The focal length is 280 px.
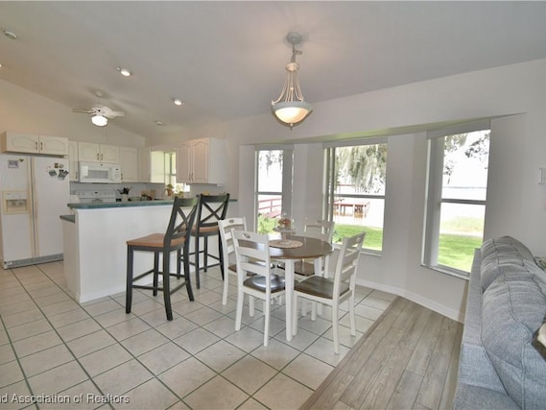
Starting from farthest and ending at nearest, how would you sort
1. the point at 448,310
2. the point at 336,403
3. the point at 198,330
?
the point at 448,310 > the point at 198,330 > the point at 336,403

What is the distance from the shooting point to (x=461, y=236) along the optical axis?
3.01m

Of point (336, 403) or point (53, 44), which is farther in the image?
point (53, 44)

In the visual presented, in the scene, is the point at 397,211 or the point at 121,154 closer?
the point at 397,211

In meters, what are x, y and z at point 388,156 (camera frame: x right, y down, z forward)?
(1.42, -0.60, 3.51)

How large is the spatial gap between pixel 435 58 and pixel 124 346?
142 inches

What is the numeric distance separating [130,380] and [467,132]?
11.9 ft

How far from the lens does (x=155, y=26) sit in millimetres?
2583

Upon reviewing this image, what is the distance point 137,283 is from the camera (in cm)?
345

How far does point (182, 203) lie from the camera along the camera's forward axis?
9.00 ft

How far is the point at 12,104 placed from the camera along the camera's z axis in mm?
4588

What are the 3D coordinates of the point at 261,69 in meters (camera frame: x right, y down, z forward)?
(-0.13, -1.50, 3.07)

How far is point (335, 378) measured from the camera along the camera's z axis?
1.95 m

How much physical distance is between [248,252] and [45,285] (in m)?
2.97

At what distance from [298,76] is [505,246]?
2.43 metres

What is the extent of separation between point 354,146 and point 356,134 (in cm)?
41

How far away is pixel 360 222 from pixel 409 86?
1.76m

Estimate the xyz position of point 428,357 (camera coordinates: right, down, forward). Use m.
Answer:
(1.22, 1.20, 2.24)

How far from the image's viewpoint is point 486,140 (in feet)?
9.00

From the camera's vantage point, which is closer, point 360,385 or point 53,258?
point 360,385

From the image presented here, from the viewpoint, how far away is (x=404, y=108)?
2942 millimetres

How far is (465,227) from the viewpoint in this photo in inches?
117

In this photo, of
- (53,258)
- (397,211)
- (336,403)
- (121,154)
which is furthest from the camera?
(121,154)
